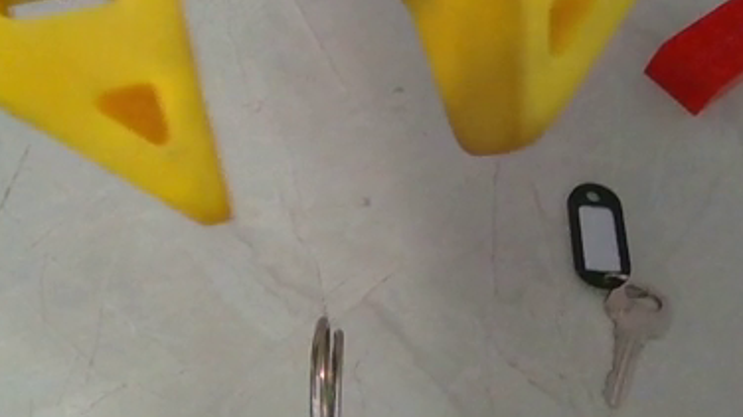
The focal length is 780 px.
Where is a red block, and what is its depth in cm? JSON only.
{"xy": [720, 52], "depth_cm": 34.5}
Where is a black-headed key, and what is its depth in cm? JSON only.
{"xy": [599, 242], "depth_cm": 31.0}
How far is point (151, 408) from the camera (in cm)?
26.8
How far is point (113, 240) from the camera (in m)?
0.30
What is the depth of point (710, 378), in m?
0.29
